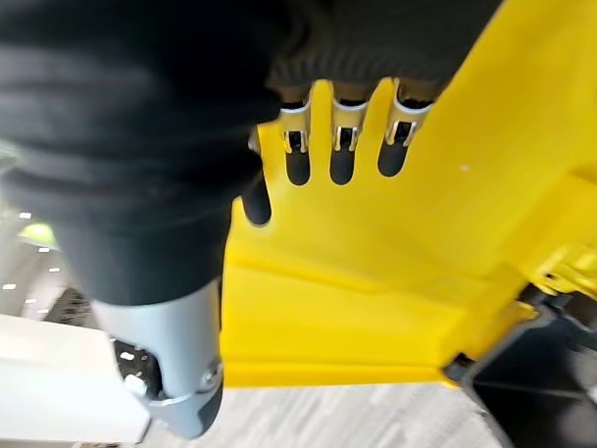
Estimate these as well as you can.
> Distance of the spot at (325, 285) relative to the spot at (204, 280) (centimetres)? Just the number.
17.2
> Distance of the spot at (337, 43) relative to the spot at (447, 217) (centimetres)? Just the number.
20.3
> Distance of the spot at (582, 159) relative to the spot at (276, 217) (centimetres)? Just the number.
23.4
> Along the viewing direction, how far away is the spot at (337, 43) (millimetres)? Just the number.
62
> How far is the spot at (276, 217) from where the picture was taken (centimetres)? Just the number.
18.3
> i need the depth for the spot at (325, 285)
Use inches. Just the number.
9.2
